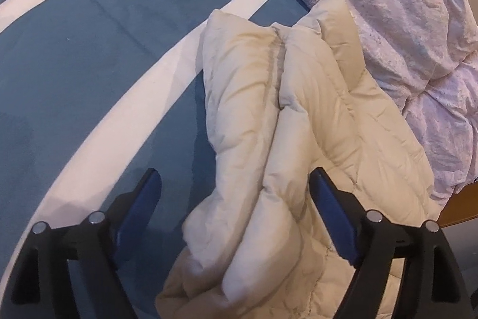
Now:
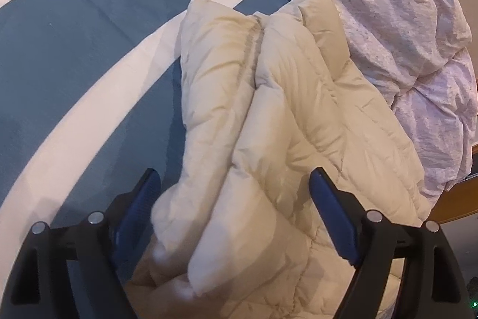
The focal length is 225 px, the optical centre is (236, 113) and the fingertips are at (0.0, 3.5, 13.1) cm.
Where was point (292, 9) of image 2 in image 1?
[311, 22]
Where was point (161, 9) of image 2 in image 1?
[180, 20]
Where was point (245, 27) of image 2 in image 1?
[266, 42]
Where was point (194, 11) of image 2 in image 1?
[215, 25]
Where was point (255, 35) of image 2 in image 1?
[276, 49]
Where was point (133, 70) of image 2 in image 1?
[156, 86]
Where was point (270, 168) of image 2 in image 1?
[296, 189]
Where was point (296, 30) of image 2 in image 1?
[316, 45]
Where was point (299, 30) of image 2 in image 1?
[319, 46]
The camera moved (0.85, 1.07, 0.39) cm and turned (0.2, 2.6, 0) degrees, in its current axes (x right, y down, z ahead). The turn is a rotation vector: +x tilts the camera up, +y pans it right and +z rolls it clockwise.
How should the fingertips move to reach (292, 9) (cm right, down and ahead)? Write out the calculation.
Match in image 1: (311, 22)
Lens distortion: too large to triangulate
Estimated depth ≈ 16.6 cm
Right of the camera ≈ 4.6 cm
Down from the camera ≈ -8.5 cm
From the fingertips = (right, down, depth) - fingertips = (4.6, -8.5, 16.6) - (0.0, 3.5, 13.1) = (4.6, -12.0, 3.5) cm
Would the fingertips close on that exact spot? no
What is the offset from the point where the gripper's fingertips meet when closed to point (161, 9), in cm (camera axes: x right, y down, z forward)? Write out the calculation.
Match in image 1: (180, 20)
Lens distortion: too large to triangulate
Estimated depth ≈ 16.8 cm
Right of the camera ≈ -6.3 cm
Down from the camera ≈ -8.7 cm
From the fingertips = (right, down, depth) - fingertips = (-6.3, -8.7, 16.8) - (0.0, 3.5, 13.1) = (-6.3, -12.2, 3.7) cm
Would the fingertips close on that exact spot? no
